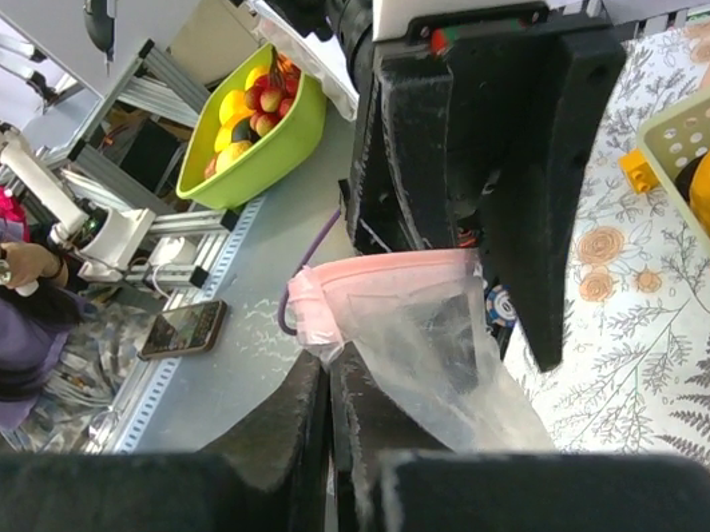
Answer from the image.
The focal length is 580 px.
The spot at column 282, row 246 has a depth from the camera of 0.801 m.
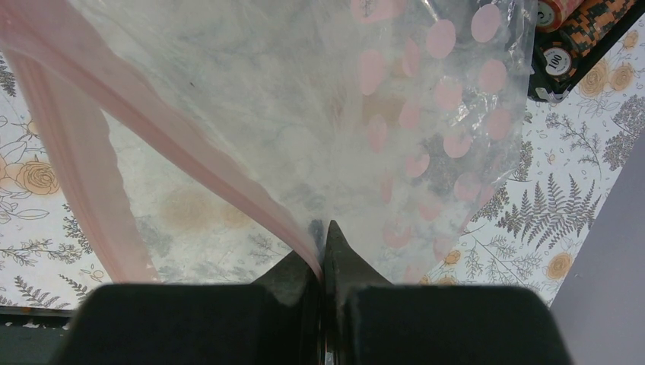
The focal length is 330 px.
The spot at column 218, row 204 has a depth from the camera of 0.287 m.
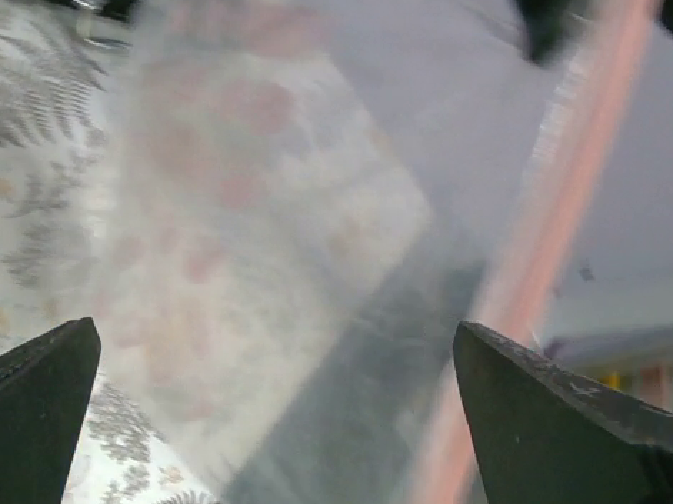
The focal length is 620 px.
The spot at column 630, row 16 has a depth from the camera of 0.204 m.
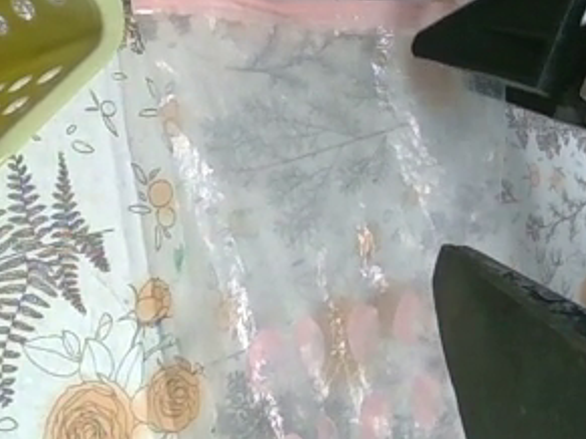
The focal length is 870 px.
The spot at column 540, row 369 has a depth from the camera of 0.109 m.
